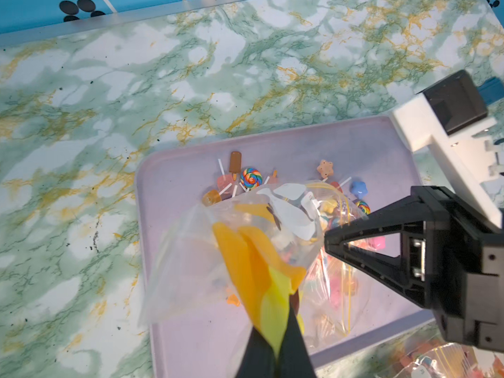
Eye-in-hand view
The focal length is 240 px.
sideways and vertical correction to aim the gripper at the tray at (184, 336)? I need it in centimetres.
Answer:
Centering the claw on the tray at (184, 336) means moving it 9.6cm to the left and 18.7cm down.
After going 6.8cm forward, am I still short of the tray at (184, 336)? Reply YES or NO.
Answer:
YES
